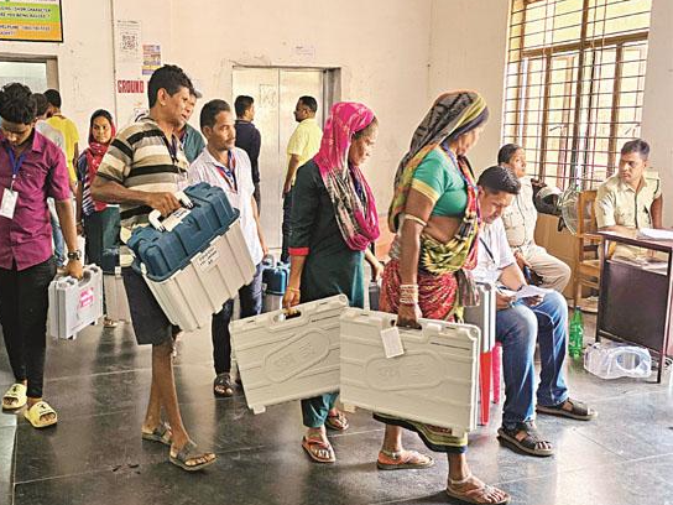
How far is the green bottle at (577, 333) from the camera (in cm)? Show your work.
Opposite edges: (576, 308), (575, 358)
True size ≈ 32.2 cm
Apparent size = √((576 − 575)² + (358 − 308)²) = 50 px
Focal length ≈ 710 px
Depth = focal length × true size ÷ apparent size = 710 × 32.2 ÷ 50 = 457.2 cm
